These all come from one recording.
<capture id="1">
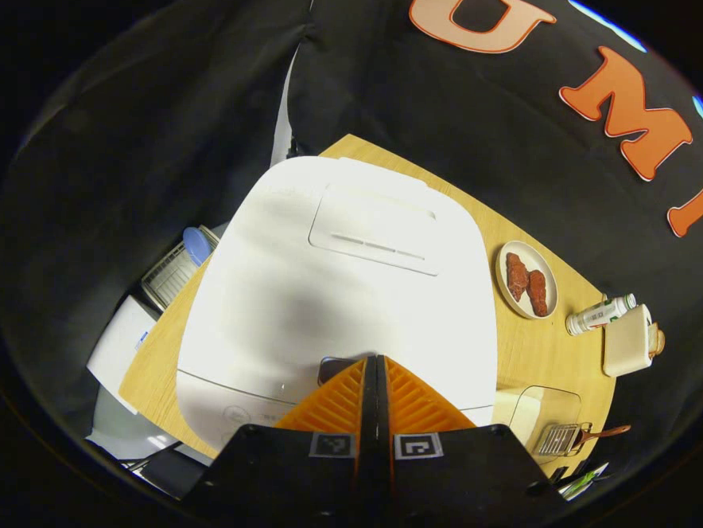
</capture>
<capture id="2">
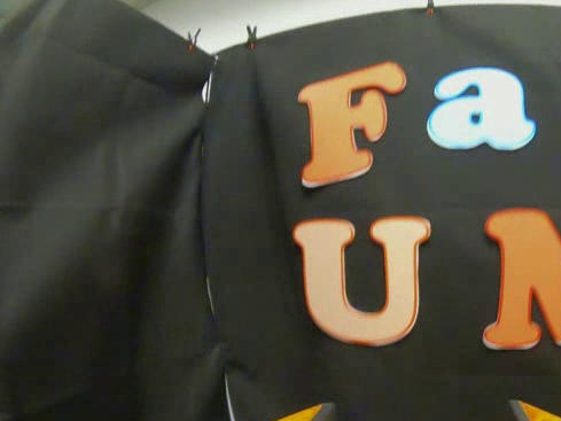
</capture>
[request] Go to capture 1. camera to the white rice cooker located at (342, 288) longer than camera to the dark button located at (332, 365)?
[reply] yep
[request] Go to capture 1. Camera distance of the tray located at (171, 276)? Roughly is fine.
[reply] approx. 0.91 m
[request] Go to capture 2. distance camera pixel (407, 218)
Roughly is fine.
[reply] approx. 0.79 m
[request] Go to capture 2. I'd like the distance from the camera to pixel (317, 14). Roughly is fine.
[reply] approx. 1.06 m
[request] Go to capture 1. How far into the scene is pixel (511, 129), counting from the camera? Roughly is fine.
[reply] approx. 0.47 m
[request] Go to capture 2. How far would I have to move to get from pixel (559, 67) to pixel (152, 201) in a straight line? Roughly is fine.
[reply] approx. 1.06 m
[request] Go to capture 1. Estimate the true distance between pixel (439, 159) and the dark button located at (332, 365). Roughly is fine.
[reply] approx. 0.72 m
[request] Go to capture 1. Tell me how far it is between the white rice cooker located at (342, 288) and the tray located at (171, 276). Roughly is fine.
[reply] approx. 1.07 m
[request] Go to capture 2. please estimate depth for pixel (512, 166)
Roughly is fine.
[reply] approx. 0.66 m
